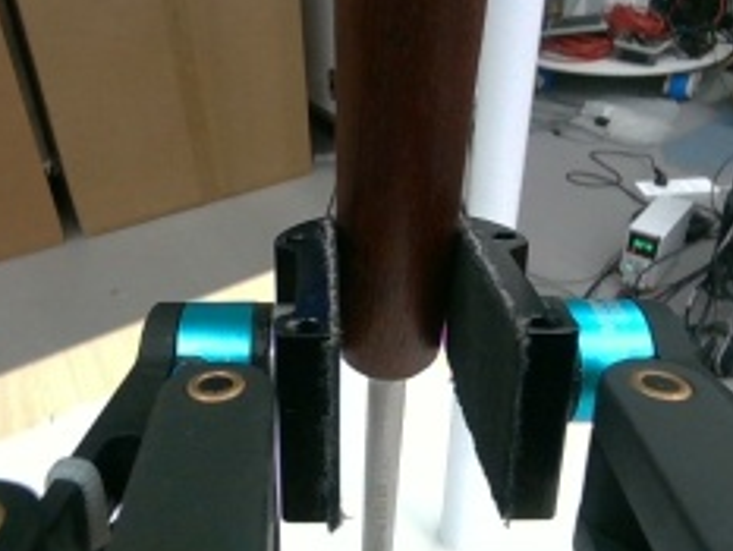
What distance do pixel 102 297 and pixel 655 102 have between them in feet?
6.907

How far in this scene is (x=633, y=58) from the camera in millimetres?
2599

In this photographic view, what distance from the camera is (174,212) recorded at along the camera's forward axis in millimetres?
2021

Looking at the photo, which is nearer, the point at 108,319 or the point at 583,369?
the point at 583,369

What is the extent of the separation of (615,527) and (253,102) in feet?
6.639

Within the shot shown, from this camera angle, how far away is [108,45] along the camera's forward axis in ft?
5.547

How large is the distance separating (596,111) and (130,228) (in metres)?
1.712

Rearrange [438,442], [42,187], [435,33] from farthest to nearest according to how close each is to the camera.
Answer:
[42,187]
[438,442]
[435,33]

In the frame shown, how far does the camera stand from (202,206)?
6.753 ft

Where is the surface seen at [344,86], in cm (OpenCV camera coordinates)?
(-0.3, -2.4, 8.7)

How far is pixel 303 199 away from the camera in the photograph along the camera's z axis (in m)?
2.073

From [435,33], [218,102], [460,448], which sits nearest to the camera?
[435,33]

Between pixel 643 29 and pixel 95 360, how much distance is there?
8.440 feet

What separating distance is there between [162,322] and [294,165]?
83.92 inches

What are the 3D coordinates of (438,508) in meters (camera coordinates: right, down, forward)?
(0.041, 0.134, 0.403)

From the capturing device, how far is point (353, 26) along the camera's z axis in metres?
0.081

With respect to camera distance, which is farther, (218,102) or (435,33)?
(218,102)

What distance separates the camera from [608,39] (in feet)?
8.683

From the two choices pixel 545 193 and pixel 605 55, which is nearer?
pixel 545 193

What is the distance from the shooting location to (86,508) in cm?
6.2

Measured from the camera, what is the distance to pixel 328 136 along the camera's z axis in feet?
7.626

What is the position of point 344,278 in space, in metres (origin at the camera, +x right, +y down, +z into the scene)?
(-0.004, 0.000, 0.107)

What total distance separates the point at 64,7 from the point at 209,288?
0.770 meters
